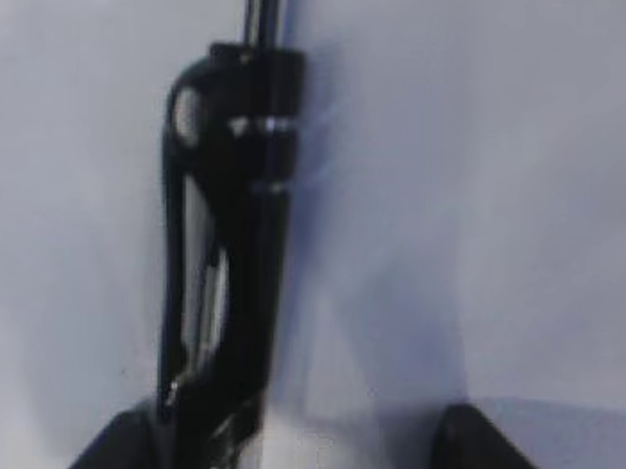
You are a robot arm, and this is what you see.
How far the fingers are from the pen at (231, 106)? 4.6 cm, roughly.
